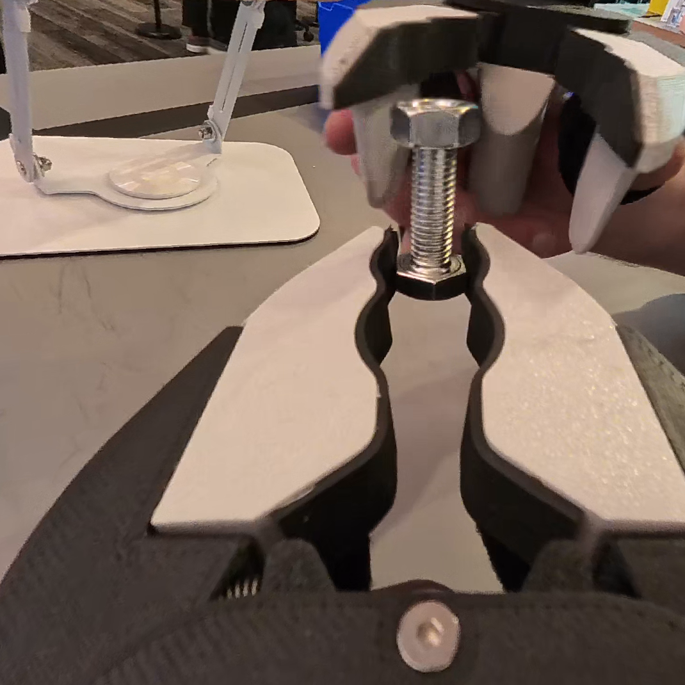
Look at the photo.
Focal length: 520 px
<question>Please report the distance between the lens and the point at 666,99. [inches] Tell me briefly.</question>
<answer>The range from the camera to the point at 666,99 is 3.7 inches.</answer>
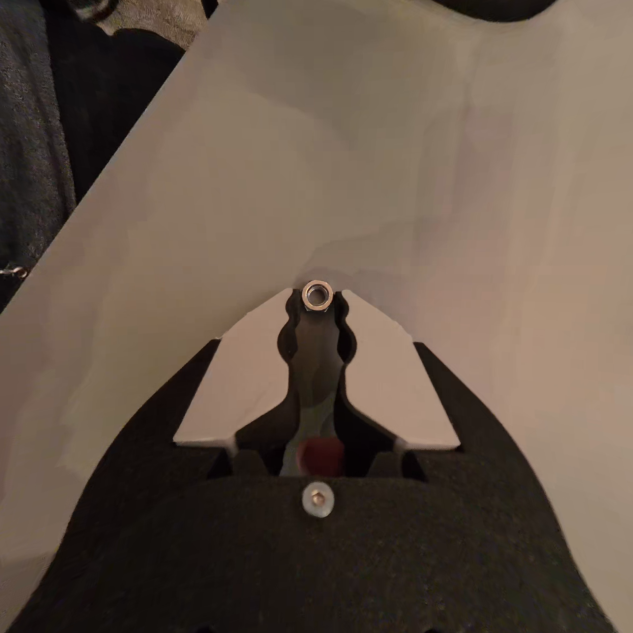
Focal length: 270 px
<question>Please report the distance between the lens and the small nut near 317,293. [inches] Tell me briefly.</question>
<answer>The range from the camera to the small nut near 317,293 is 5.7 inches.</answer>
